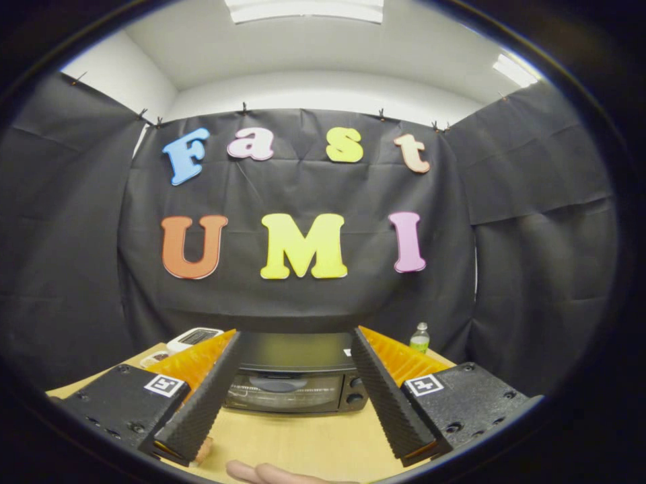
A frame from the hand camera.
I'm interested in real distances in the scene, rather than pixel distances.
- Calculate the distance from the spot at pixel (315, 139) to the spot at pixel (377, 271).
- 0.817 m
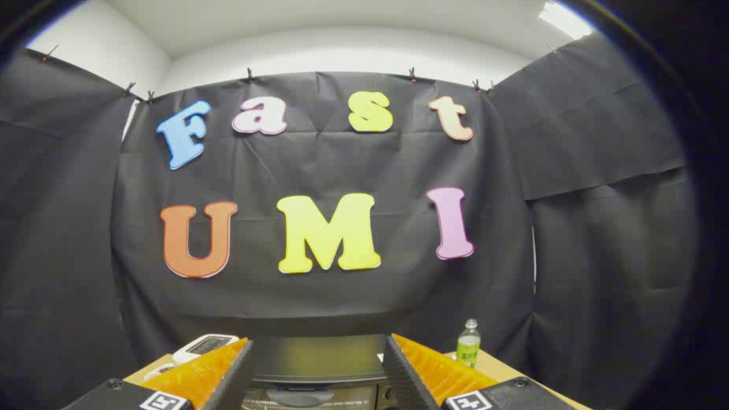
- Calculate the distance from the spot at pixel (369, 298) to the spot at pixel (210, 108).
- 1.165 m
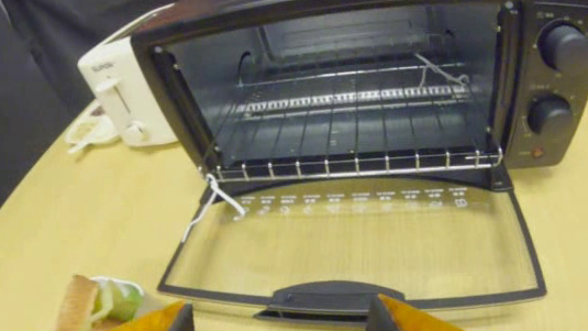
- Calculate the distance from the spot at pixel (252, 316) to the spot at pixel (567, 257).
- 0.245 m
